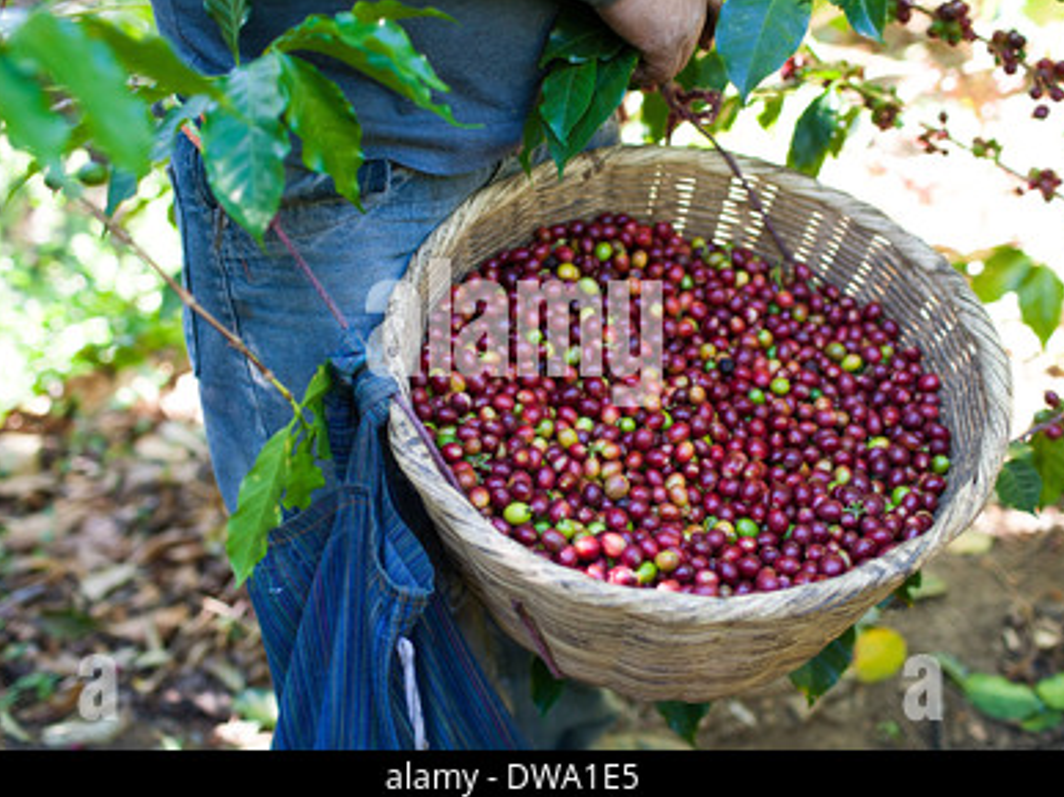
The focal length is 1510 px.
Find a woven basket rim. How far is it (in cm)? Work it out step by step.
Position in the image: (784, 597)
Edge pixels: (394, 355), (993, 460)
Size in pixels = sqrt((993 - 394)**2 + (460 - 355)**2) = 608 px
True size ~ 35.9 cm
Depth = focal length * true size / size in pixels = 1510 * 35.9 / 608 = 89.2 cm
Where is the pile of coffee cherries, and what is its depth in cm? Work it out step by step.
Position in the image: (705, 435)
Edge pixels: (424, 364), (947, 468)
Size in pixels = sqrt((947 - 424)**2 + (468 - 364)**2) = 533 px
True size ~ 38.2 cm
Depth = focal length * true size / size in pixels = 1510 * 38.2 / 533 = 108.2 cm
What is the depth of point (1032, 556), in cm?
149.4
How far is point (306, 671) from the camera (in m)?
0.994
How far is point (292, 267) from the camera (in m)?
1.025
